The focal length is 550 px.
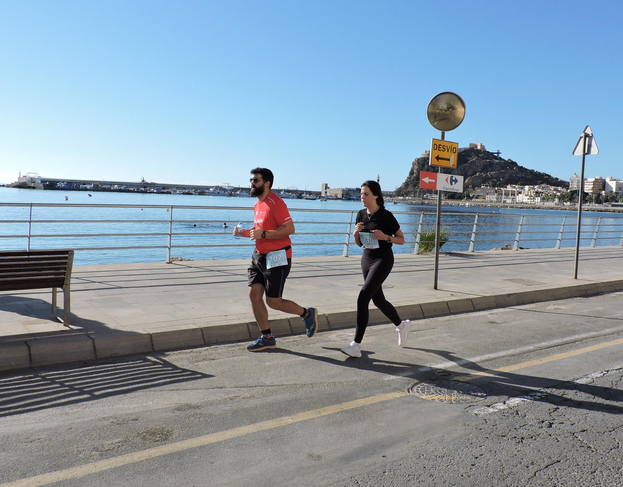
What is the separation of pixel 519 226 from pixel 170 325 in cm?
1531

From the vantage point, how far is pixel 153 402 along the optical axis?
13.7ft

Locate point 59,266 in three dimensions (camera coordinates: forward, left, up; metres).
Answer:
(5.79, 2.67, -0.24)

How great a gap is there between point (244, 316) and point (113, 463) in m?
3.53

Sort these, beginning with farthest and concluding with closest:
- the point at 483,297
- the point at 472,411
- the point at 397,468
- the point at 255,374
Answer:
the point at 483,297, the point at 255,374, the point at 472,411, the point at 397,468

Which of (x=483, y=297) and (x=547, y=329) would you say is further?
(x=483, y=297)

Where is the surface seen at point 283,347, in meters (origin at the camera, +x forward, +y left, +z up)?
(5.95, 0.31, -1.13)

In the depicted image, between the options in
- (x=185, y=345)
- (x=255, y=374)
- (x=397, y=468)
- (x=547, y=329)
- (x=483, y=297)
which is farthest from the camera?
(x=483, y=297)

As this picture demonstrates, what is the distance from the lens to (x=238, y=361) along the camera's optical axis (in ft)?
17.5

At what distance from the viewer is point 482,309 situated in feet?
28.4

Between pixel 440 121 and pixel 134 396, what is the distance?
679 cm

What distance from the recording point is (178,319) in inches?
250

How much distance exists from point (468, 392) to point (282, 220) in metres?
2.38

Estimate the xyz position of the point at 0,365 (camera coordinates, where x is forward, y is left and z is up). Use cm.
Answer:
(482, 274, -107)

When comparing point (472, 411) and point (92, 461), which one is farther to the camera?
point (472, 411)

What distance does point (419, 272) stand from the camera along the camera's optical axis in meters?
11.7

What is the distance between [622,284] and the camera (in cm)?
1135

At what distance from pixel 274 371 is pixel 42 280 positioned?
2662 millimetres

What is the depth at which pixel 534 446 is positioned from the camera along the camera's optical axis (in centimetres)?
353

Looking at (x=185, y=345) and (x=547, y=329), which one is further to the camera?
(x=547, y=329)

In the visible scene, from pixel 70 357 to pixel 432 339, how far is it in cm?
398

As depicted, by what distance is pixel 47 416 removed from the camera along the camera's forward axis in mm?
3830

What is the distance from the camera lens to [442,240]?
52.9 feet
